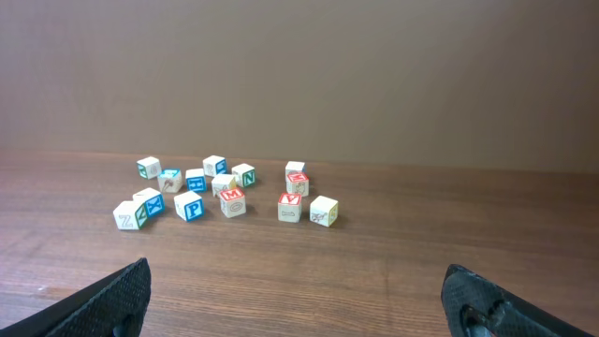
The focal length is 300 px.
Q: Is the pale wooden letter cube at 290,200 left or right of the robot hand?
A: Left
Q: How far in front of the tool tip does the pale wooden letter cube at 290,200 sit along the gripper's axis, ignoring sideways offset? Report lengths in mm. Roughly is fine.
A: 306 mm
Q: Give the horizontal offset in the image from the fingertips to the red-faced cube at 231,197. Report lengths in mm. Roughly is fine.
A: Left by 98 mm
Q: Would a 250 mm advance of the TCP along its approach vector fall short of the red-faced cube at 231,197? (yes/no)
A: Yes
